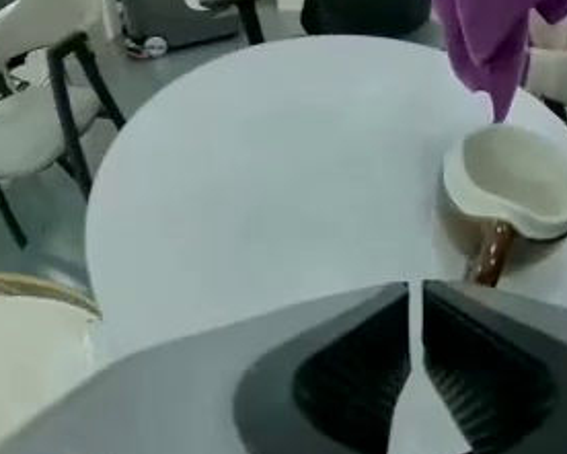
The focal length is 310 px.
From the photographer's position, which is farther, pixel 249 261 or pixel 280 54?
pixel 280 54

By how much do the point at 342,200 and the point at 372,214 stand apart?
1.12 inches

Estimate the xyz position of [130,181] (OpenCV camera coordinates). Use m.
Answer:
(-0.135, -0.033, 0.282)

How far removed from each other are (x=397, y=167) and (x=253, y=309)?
169 mm

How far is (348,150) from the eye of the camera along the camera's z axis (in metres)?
0.28

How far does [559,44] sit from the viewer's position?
63.5 cm

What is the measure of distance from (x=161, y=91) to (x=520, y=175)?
381 millimetres

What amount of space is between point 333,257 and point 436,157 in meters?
0.14

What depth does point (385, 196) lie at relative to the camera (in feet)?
0.82

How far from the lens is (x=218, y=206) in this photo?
0.858 feet

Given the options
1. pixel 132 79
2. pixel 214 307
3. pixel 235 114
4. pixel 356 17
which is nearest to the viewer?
pixel 214 307

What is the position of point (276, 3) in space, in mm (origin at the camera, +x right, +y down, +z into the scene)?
(-218, -2054, 2519)

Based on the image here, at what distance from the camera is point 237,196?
26.6cm

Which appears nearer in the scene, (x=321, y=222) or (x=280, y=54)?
(x=321, y=222)

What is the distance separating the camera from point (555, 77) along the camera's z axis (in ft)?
1.58

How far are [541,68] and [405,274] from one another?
71.2 centimetres

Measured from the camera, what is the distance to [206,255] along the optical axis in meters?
0.24

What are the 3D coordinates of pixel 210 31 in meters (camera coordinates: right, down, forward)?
(-0.570, -1.231, 1.882)

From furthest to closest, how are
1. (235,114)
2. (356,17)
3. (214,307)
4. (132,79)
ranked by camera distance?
1. (132,79)
2. (356,17)
3. (235,114)
4. (214,307)

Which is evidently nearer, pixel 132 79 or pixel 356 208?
pixel 356 208

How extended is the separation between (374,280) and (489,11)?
192mm

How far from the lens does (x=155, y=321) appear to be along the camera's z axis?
213mm

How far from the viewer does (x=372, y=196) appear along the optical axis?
0.831 feet
